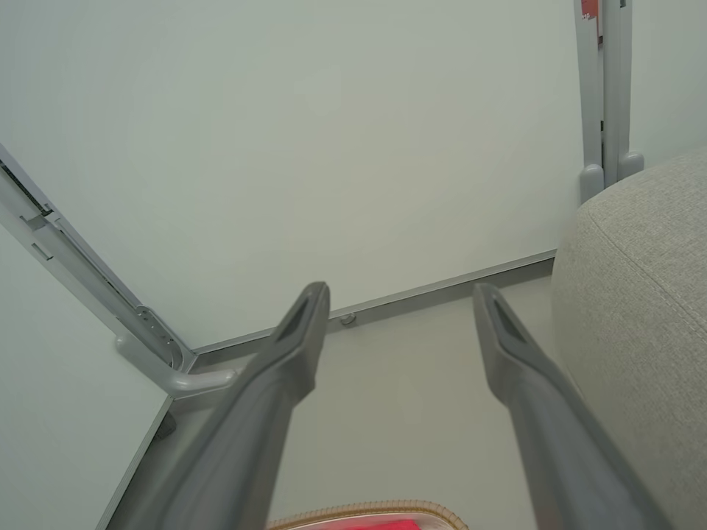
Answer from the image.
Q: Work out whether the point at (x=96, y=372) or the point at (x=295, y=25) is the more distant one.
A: point at (x=96, y=372)
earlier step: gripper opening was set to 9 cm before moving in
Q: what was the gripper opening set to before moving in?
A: it was set to 9 cm.
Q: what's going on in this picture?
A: two grey gripper fingers point down at a pale floor, with light-coloured panels in grey frames around it, a rounded beige-grey fabric piece on the right and something pink with a tan edge at the bottom.
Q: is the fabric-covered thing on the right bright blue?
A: no, it's a light beige-grey.
